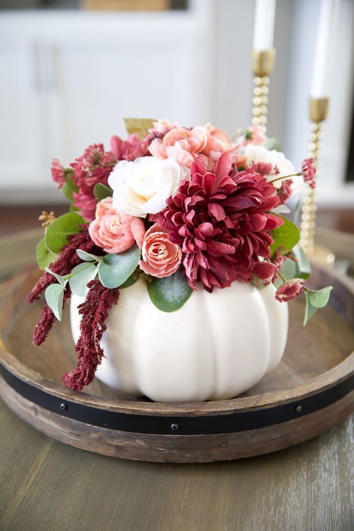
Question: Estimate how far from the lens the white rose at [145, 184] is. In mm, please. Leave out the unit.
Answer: 797

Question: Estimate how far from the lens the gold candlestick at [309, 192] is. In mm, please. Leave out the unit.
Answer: 1311

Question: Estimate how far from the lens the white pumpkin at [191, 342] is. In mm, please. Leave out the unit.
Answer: 808

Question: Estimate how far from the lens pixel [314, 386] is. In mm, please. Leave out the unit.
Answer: 808

